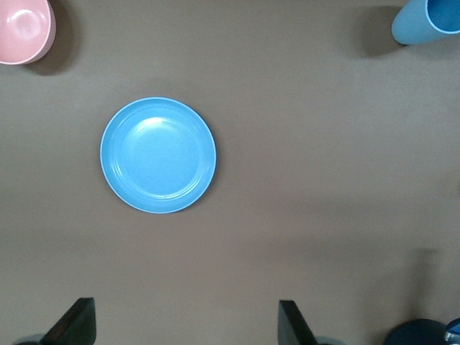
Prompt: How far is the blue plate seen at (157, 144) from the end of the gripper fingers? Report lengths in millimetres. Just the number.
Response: 416

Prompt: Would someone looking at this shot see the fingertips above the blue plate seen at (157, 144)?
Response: no

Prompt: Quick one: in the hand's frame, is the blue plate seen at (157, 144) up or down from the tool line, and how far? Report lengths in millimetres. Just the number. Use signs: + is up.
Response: 102

